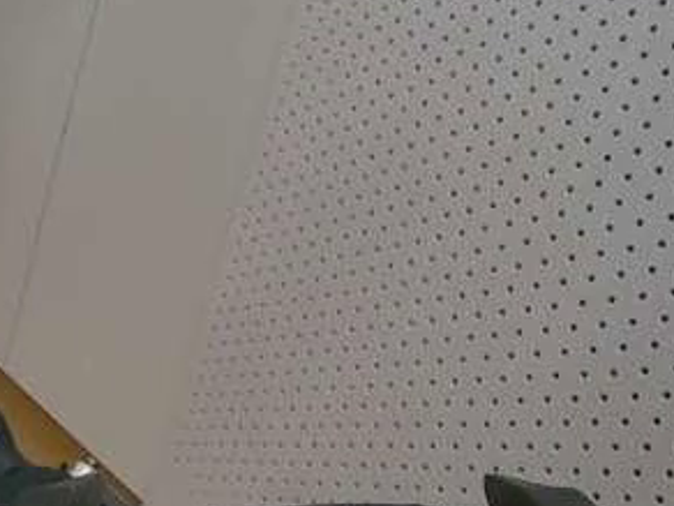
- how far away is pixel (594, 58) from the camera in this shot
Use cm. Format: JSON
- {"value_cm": 59.6}
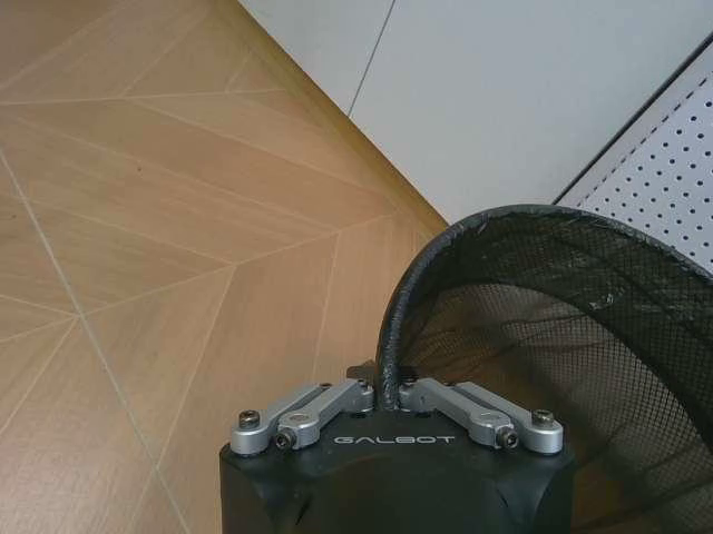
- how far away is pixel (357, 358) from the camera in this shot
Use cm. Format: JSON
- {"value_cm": 62.7}
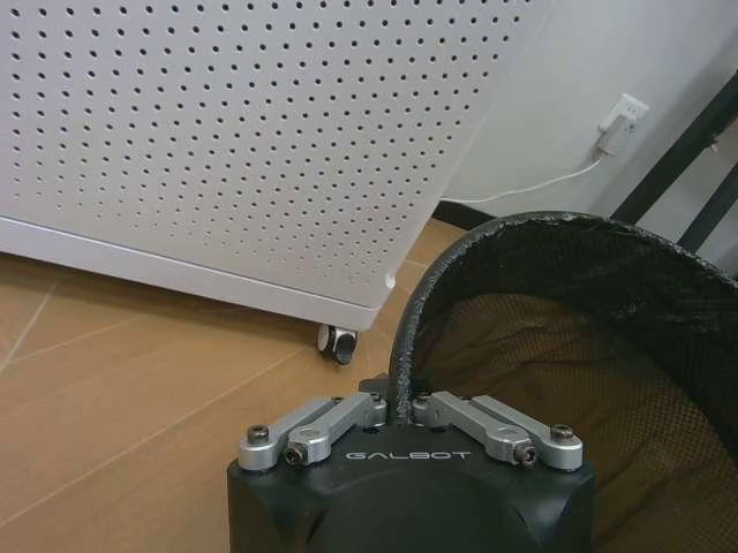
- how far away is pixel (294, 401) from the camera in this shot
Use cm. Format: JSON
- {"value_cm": 56.9}
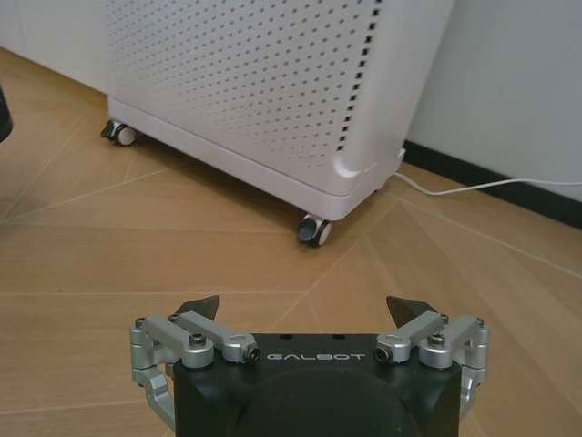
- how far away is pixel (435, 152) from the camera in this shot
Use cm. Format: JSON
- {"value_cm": 103.6}
